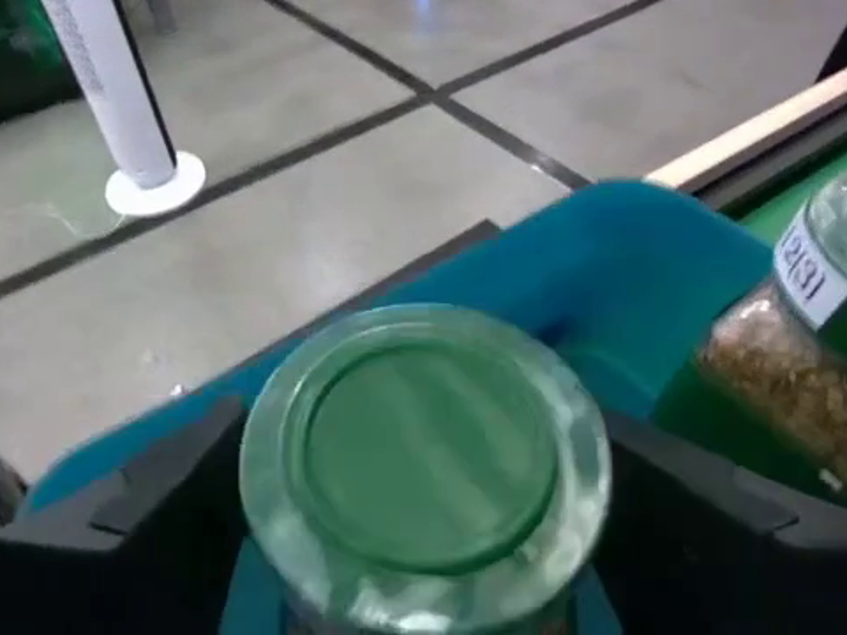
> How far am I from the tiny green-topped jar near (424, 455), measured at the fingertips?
3cm
